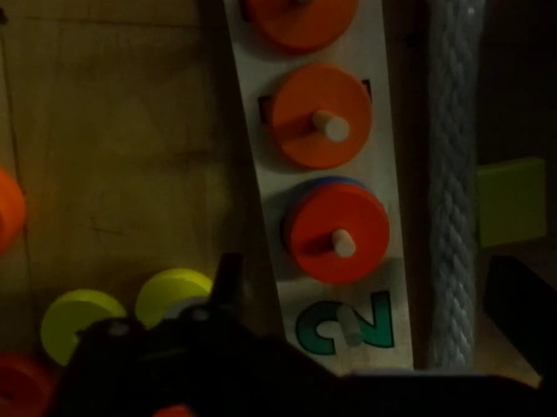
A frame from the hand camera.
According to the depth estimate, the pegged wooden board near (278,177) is 17.4 centimeters from the camera.
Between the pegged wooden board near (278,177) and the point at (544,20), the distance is 11.4 centimeters.
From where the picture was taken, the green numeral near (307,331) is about 19.5 centimeters away.
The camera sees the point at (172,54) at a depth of 16.8 centimeters.
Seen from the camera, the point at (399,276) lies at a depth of 18.8 centimeters.
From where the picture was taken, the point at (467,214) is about 17.6 centimeters away.
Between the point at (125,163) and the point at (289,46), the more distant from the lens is the point at (125,163).
